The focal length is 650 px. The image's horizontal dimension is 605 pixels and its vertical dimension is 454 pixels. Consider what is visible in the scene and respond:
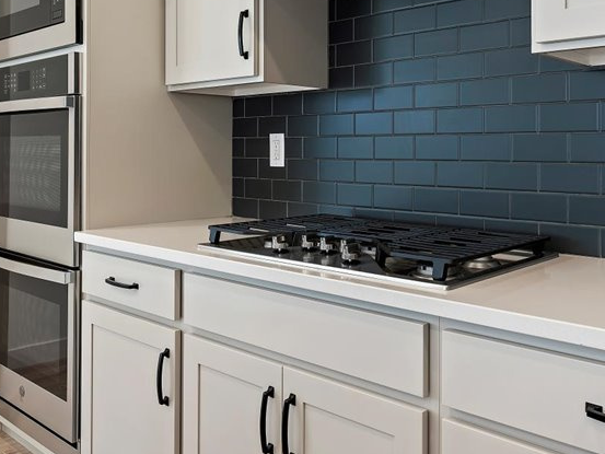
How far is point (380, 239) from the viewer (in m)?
1.63

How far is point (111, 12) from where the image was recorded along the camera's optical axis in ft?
7.22

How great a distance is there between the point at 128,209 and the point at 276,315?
99 cm

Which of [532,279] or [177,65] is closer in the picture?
[532,279]

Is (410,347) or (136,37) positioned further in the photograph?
(136,37)

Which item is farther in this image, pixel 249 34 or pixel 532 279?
pixel 249 34

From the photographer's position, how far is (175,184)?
7.99ft

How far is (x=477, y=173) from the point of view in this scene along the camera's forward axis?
1862mm

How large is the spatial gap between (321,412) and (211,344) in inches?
15.6

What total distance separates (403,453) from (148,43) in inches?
65.5

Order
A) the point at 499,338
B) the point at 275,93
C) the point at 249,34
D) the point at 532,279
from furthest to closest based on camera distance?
the point at 275,93, the point at 249,34, the point at 532,279, the point at 499,338

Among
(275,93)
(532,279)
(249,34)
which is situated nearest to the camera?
(532,279)

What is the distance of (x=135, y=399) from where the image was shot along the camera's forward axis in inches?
78.0

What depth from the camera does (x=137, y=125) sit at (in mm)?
2303

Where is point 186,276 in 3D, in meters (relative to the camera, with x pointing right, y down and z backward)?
(-0.31, 0.13, -1.77)

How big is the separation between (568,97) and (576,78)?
5 cm

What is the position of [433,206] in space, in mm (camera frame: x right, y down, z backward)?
(402, -66, -1981)

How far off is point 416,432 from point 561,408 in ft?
0.98

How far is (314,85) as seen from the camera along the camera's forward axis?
216 cm

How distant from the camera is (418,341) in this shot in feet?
4.05

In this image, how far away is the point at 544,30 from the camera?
4.38 feet

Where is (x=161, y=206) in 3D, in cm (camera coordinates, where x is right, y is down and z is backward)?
(-51, -8, -239)

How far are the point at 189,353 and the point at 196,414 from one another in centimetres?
16
